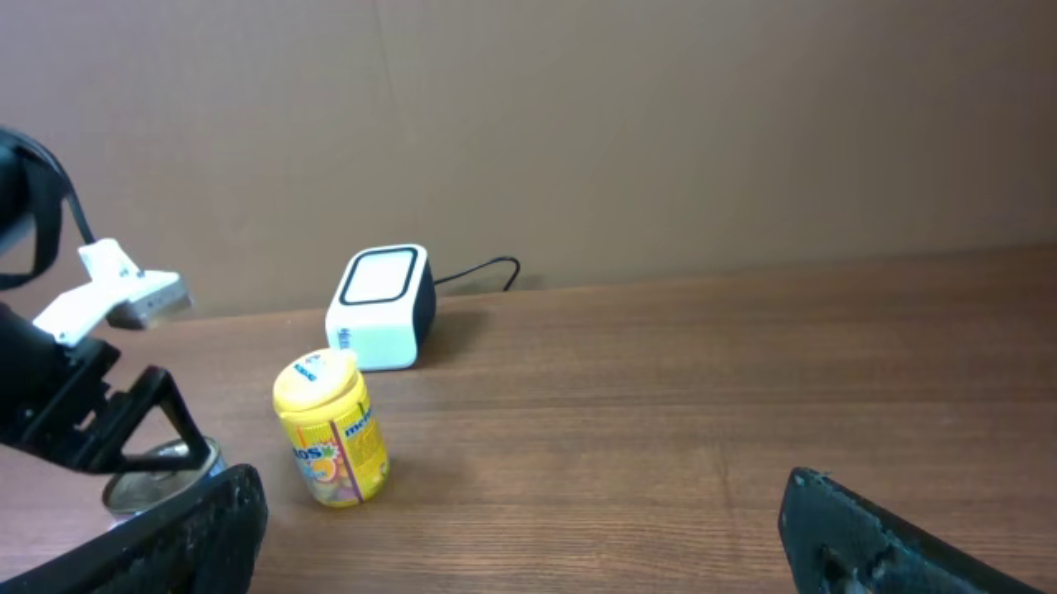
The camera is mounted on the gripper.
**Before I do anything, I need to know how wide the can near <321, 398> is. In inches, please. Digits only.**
2.0

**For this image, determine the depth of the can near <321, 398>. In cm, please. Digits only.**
32.6

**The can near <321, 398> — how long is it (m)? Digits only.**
0.103

